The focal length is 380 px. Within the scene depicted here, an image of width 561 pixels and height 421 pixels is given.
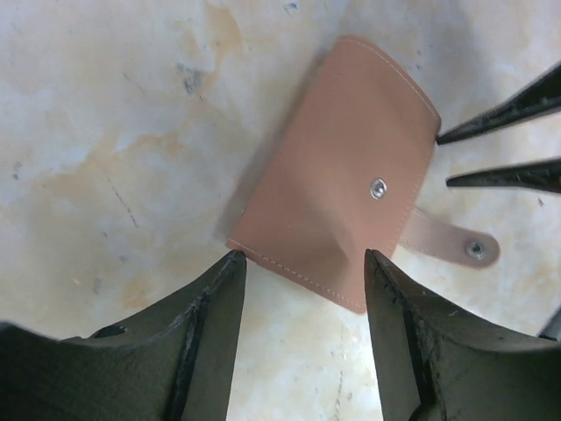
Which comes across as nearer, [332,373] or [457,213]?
[332,373]

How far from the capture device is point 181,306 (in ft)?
0.298

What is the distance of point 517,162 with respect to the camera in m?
0.241

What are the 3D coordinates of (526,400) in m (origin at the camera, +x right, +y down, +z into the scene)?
(0.030, 0.023, 0.044)

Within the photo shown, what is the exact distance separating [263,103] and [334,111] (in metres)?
0.032

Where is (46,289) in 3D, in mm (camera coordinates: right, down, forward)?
(-83, 28, 139)

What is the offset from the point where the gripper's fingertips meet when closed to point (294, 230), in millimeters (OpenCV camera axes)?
(-3, -11, 3)

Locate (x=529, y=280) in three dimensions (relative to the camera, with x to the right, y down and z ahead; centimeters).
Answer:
(17.7, 4.9, 25.6)

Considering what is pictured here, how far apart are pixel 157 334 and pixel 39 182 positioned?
0.311ft

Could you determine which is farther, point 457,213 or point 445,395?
point 457,213

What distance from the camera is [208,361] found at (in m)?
0.094

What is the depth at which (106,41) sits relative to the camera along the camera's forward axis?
140 mm

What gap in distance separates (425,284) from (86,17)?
8.06 inches

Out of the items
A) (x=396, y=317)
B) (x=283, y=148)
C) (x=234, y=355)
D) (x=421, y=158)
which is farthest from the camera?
(x=421, y=158)

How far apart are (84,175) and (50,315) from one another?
52 mm

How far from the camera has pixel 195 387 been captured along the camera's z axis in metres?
0.083

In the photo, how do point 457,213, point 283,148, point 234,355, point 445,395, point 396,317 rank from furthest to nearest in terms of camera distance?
point 457,213, point 283,148, point 234,355, point 396,317, point 445,395

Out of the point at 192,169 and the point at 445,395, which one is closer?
the point at 445,395

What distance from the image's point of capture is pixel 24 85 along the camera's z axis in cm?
13.2

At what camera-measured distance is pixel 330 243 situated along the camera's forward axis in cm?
15.6

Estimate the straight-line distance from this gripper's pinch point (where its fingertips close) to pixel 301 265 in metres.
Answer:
0.005

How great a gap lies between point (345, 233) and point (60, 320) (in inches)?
4.44

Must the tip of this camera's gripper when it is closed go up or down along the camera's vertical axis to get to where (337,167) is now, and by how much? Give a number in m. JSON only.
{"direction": "up", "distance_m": 0.037}

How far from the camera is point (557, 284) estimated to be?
271mm

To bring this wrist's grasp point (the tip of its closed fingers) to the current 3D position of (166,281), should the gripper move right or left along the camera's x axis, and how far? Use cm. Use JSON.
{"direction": "left", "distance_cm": 5.5}

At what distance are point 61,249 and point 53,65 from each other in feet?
0.211

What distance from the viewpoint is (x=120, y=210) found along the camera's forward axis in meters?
0.147
